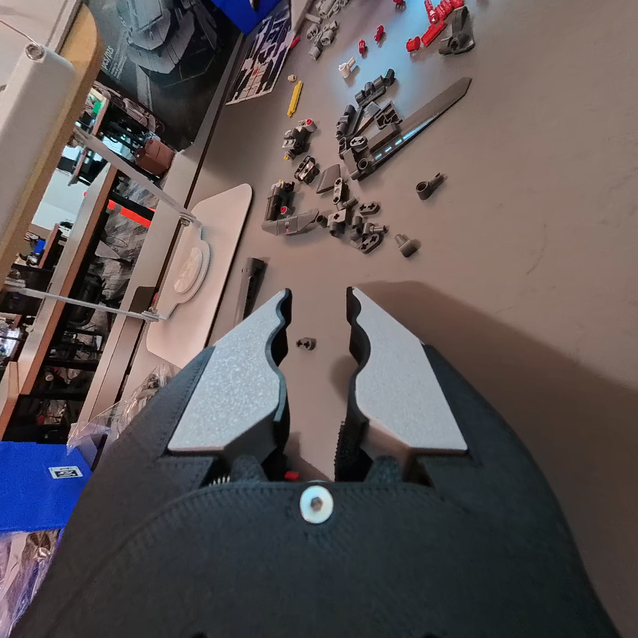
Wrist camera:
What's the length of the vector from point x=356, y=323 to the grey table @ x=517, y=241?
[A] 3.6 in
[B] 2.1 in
A

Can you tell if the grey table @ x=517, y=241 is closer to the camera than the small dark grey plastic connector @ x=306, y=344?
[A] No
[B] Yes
B

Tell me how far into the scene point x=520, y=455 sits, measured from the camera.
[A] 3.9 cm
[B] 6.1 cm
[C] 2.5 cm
B

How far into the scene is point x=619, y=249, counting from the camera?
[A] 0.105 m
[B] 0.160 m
A

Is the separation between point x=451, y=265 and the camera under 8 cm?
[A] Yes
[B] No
B

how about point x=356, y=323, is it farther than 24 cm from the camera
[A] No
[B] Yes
A

